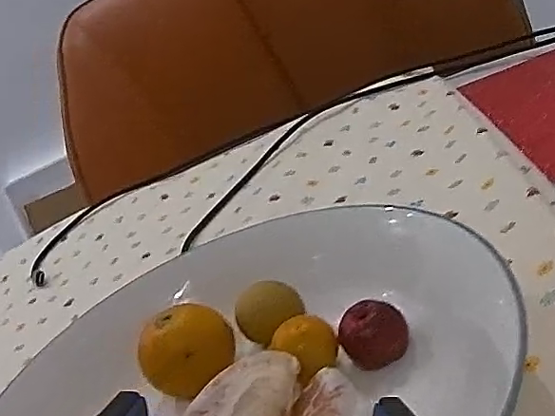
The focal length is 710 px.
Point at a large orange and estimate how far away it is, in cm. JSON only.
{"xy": [185, 348], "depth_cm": 27.0}
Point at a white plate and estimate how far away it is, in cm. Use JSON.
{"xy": [449, 283], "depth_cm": 23.7}
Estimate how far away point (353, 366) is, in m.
0.255
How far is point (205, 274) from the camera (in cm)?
31.6
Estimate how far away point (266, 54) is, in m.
0.711
